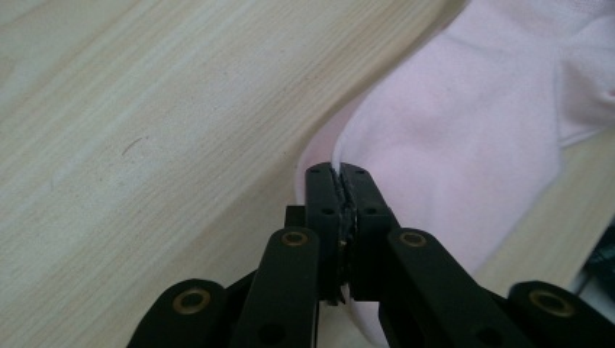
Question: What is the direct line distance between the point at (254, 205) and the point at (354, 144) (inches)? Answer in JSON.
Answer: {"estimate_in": 1.9}

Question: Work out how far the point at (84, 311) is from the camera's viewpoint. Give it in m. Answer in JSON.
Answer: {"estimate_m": 0.115}

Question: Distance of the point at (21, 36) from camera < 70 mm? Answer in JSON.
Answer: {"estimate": false}

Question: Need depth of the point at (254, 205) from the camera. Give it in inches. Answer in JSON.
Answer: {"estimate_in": 5.1}

